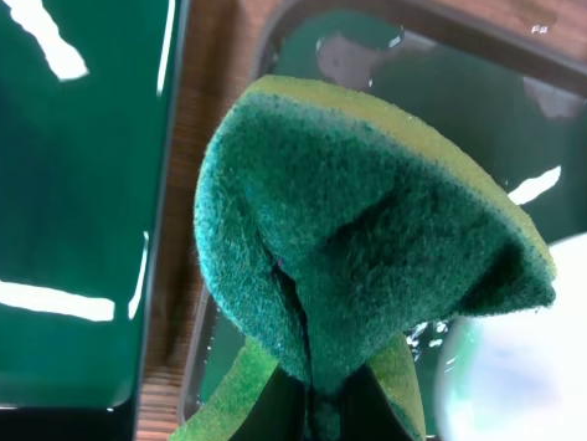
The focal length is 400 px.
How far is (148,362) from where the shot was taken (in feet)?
0.83

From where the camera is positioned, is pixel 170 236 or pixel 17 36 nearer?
pixel 17 36

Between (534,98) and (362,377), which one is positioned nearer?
(362,377)

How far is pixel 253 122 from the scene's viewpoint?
64 millimetres

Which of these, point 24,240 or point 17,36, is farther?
point 24,240

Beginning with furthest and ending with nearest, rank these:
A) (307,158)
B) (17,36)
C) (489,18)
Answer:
(489,18), (17,36), (307,158)

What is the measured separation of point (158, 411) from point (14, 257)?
12.9 centimetres

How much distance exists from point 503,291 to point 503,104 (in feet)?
0.63

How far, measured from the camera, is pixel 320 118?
0.06 metres

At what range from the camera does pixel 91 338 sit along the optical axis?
0.792 feet

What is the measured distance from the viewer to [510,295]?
7.2 centimetres

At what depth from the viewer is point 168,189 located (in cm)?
21.8

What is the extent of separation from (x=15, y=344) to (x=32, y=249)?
0.06 m

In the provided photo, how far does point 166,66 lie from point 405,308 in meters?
0.17

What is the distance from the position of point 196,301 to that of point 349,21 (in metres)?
0.18

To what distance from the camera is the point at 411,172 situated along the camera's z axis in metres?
0.06

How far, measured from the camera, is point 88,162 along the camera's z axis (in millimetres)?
208

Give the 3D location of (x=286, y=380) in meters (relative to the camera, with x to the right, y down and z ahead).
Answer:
(-0.001, 0.030, 0.076)

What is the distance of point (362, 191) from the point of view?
0.07 meters

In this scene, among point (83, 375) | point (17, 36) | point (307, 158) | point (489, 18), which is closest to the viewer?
point (307, 158)

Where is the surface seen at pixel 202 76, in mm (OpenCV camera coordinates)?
(-44, -71, 202)

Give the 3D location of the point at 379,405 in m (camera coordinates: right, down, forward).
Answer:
(0.014, 0.031, 0.066)

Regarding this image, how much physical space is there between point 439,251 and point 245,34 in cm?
16.8
